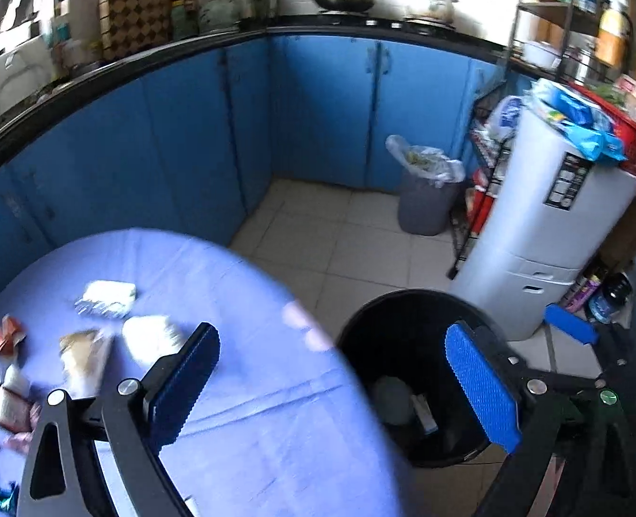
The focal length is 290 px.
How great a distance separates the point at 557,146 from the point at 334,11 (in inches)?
46.38

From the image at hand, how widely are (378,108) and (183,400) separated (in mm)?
1236

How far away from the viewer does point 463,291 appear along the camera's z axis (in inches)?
32.98

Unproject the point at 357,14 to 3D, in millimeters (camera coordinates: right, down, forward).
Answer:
(167, -1121, 996)

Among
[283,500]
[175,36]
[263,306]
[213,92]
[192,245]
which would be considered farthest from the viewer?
[175,36]

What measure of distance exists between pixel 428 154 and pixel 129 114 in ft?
3.491

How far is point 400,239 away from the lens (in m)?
1.198

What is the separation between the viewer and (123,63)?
0.442 m

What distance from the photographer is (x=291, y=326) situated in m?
0.247

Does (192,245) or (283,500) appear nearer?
(283,500)

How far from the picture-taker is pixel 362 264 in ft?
3.624

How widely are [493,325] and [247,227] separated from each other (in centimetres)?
107.5

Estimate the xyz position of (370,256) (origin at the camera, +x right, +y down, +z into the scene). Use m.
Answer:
(0.206, -0.007, 1.131)

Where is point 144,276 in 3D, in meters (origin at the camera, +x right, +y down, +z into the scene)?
(-0.189, 0.021, 0.279)

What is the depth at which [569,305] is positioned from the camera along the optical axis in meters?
0.829

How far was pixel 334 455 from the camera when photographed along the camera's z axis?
0.174m

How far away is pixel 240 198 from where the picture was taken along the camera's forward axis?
44.97 inches

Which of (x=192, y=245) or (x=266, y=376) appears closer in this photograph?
(x=266, y=376)

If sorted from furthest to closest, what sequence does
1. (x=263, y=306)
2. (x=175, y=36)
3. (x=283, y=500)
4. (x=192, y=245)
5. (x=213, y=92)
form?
(x=175, y=36)
(x=213, y=92)
(x=192, y=245)
(x=263, y=306)
(x=283, y=500)

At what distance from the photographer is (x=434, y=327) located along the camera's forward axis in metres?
0.386

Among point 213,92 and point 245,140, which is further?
point 245,140

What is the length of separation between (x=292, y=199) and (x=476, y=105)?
3.009ft

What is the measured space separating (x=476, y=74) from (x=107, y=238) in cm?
124.0
